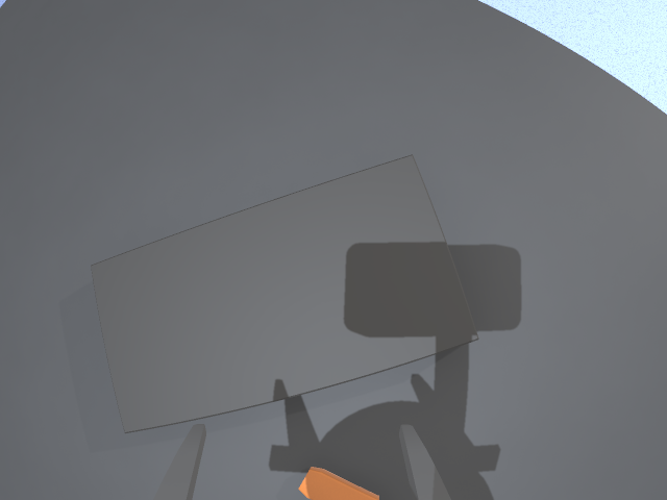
How far is the spot at pixel (260, 488) from where the picture was taken, in meters?
0.211 m
What's the depth of the box at (281, 299) in this frame, in meters?
0.211 m
Roughly how far is the spot at pixel (320, 490) from the box at (281, 299) in the actual scene, in meters?
0.098 m
How far into the scene is the spot at pixel (115, 307), counting from the camera, in meters?
0.219 m
